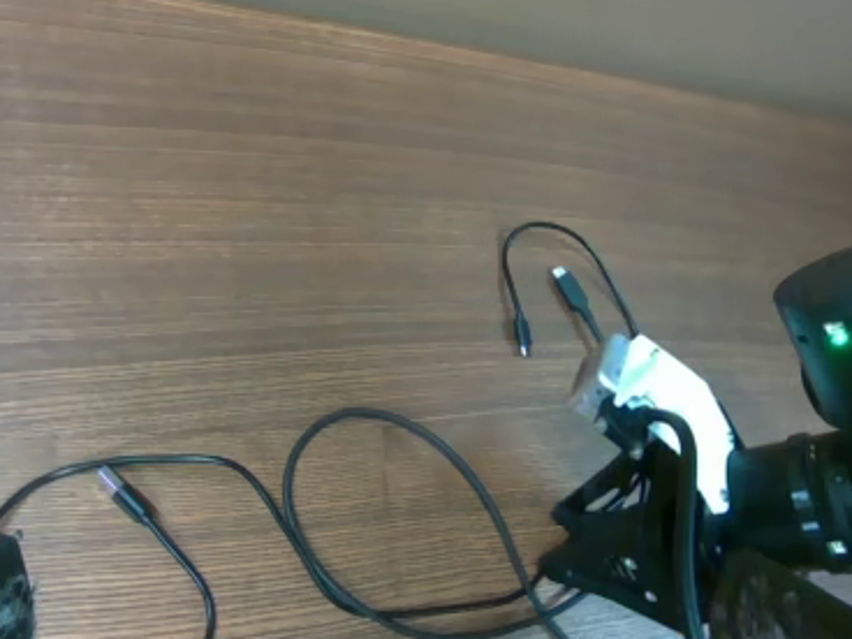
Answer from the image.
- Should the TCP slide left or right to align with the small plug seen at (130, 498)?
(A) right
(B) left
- B
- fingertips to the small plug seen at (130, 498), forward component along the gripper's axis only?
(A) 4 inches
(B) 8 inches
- B
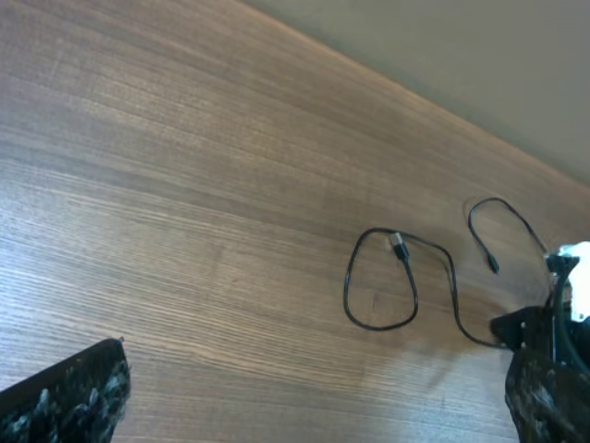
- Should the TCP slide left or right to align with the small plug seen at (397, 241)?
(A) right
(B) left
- A
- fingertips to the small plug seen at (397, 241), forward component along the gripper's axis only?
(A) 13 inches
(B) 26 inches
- A
